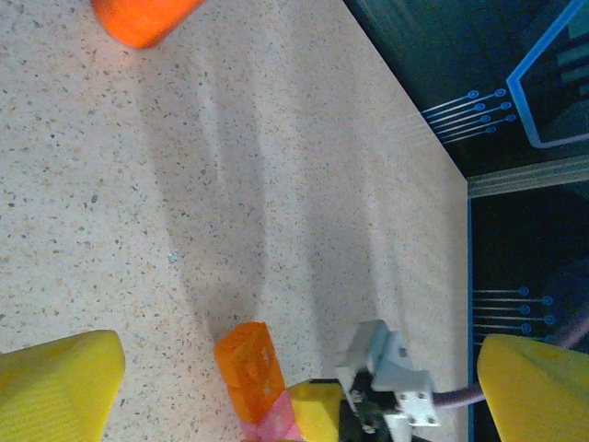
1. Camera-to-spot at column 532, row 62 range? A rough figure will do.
Roughly 56 cm.
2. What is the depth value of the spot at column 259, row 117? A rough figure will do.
Roughly 34 cm.
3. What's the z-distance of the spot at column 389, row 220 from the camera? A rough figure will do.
Roughly 51 cm.
